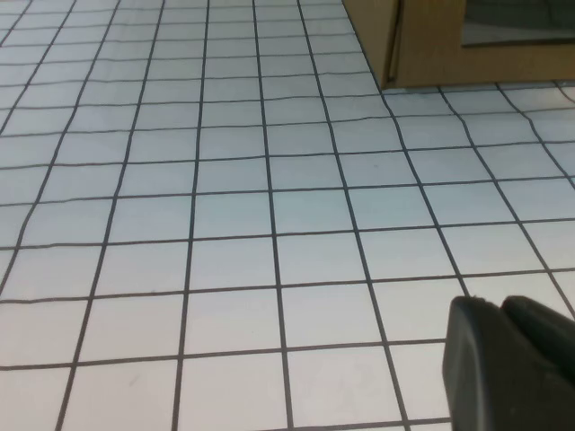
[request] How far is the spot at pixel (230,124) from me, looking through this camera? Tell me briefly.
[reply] Close to 41 cm.
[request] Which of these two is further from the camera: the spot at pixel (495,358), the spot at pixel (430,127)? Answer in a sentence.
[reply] The spot at pixel (430,127) is more distant.
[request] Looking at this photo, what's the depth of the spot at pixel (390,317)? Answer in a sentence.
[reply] Its depth is about 27 cm.
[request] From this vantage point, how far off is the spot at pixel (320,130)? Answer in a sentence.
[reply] It's about 40 cm away.
